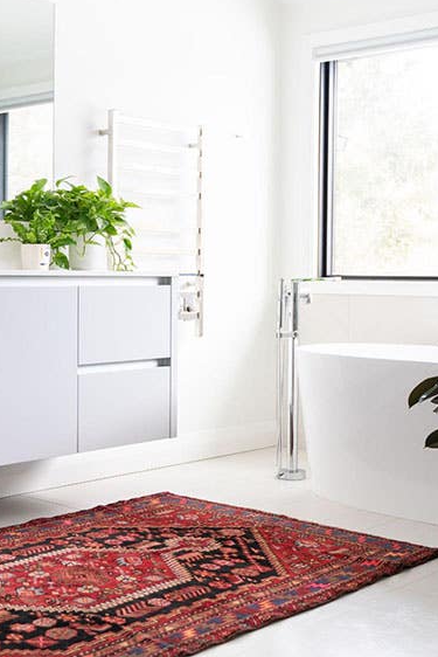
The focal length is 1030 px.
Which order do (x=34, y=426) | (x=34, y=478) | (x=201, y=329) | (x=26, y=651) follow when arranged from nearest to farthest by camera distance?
(x=26, y=651), (x=34, y=426), (x=34, y=478), (x=201, y=329)

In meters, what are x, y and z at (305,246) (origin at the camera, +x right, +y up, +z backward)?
(0.47, 0.45, -5.61)

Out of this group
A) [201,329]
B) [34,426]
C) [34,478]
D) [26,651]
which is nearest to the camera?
[26,651]

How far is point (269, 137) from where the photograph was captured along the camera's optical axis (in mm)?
5604

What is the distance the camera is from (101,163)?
4.58 m

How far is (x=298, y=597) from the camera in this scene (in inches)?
114

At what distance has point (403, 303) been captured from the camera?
16.9 ft

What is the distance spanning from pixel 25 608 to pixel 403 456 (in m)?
1.71

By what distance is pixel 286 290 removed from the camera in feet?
15.8

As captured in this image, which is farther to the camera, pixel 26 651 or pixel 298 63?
pixel 298 63

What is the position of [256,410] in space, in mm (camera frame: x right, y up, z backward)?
(201, -444, -5569)

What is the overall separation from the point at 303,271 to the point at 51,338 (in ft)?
7.18

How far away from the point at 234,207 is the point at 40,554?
257 cm

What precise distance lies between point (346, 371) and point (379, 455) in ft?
1.14

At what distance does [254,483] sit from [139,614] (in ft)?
6.28

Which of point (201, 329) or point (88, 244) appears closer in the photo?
point (88, 244)

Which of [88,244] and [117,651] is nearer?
[117,651]

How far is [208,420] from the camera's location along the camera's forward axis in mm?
5250

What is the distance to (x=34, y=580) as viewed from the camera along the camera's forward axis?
301cm

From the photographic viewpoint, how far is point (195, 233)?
5.11 m

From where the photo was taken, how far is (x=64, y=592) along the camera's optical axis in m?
2.90

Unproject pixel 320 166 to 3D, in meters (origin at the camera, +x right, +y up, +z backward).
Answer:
(0.55, 0.88, -5.63)

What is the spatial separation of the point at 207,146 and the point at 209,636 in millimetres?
3098
